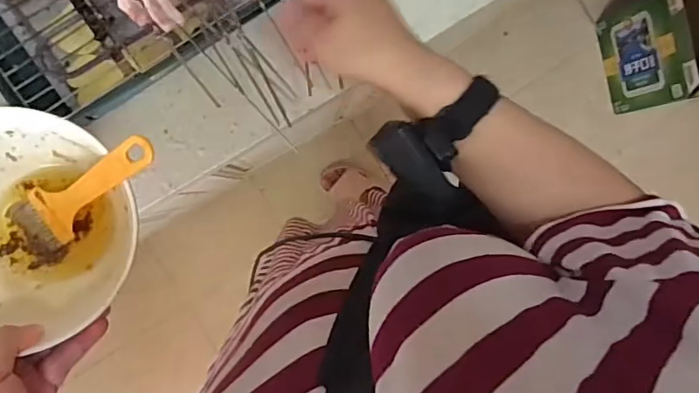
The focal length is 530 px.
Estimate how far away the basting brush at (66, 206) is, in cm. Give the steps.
Edge pixels: (24, 247), (137, 135)
Real size across the line of sight ≈ 10.9 cm
Apparent size = √((137 − 24)² + (247 − 135)²) = 159 px
Distance = focal length × real size / apparent size = 530 × 10.9 / 159 = 36.3 cm
